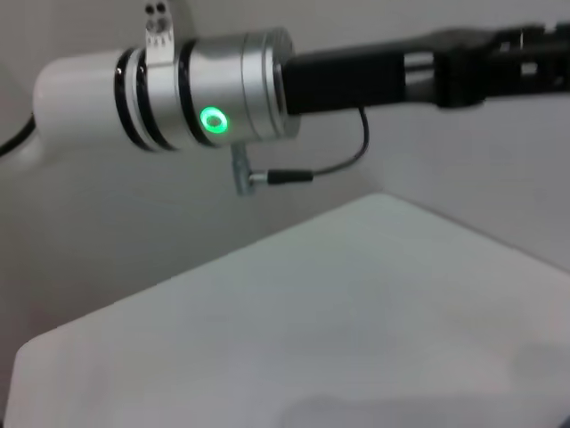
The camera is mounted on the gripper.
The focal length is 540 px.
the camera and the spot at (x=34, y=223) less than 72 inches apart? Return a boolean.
true
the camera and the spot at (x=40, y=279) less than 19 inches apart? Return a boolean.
false
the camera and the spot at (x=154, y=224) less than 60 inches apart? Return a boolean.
true
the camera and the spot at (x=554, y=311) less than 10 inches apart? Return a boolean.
false
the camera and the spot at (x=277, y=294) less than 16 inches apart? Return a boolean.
false
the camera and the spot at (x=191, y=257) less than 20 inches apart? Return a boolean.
false
